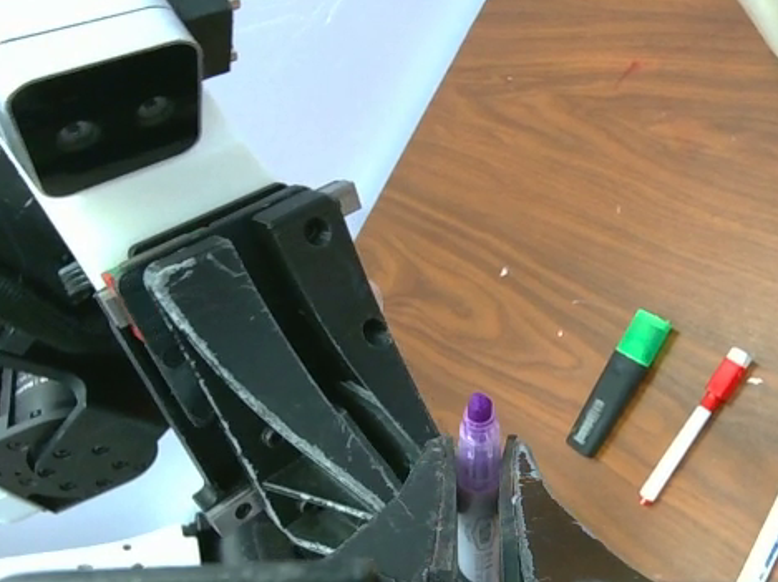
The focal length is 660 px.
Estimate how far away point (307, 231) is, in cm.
18.0
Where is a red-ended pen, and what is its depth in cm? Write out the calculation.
Position in the image: (732, 367)
Endpoints: (640, 502), (745, 352)
Apparent size = sqrt((745 - 640)**2 + (502 - 352)**2) = 183 px
Real size ~ 11.2 cm
Depth = focal length * real size / apparent size = 660 * 11.2 / 183 = 40.4 cm
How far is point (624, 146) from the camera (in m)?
0.51
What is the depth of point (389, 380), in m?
0.18
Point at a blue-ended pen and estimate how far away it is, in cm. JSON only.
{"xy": [773, 536], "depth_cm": 35.6}
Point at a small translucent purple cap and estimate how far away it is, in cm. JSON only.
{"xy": [481, 408], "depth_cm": 12.1}
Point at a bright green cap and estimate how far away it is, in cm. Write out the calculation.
Position in the image: (647, 332)
Endpoints: (633, 358), (656, 316)
Apparent size = sqrt((656 - 633)**2 + (358 - 316)**2) = 48 px
Real size ~ 3.2 cm
Depth = focal length * real size / apparent size = 660 * 3.2 / 48 = 44.0 cm
